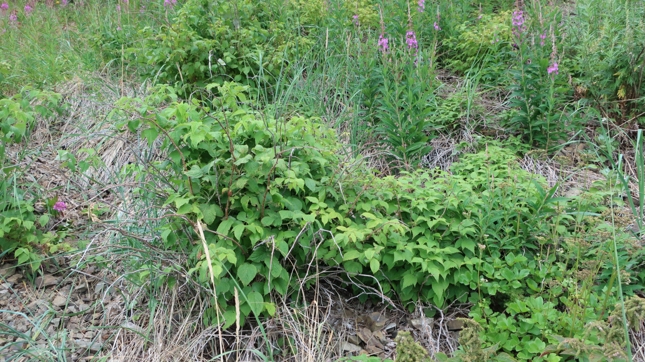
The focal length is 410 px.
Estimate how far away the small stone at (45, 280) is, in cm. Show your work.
Edge pixels: (35, 284), (59, 279)
Real size ≈ 15.4 cm
Apparent size = √((59 - 35)² + (284 - 279)²) = 25 px
Depth = focal length × real size / apparent size = 410 × 15.4 / 25 = 252.6 cm
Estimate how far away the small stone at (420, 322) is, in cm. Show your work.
Edge pixels: (408, 323), (433, 323)
Real size ≈ 13.8 cm
Apparent size = 433 - 408 = 25 px
Depth = focal length × real size / apparent size = 410 × 13.8 / 25 = 226.3 cm
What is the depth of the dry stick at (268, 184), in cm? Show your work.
Edge pixels: (278, 156), (260, 220)
Real size ≈ 32.0 cm
Apparent size = √((278 - 260)² + (220 - 156)²) = 66 px
Depth = focal length × real size / apparent size = 410 × 32.0 / 66 = 198.8 cm
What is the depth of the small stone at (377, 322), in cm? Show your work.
Edge pixels: (367, 327), (387, 318)
Real size ≈ 12.8 cm
Apparent size = √((387 - 367)² + (327 - 318)²) = 22 px
Depth = focal length × real size / apparent size = 410 × 12.8 / 22 = 238.5 cm
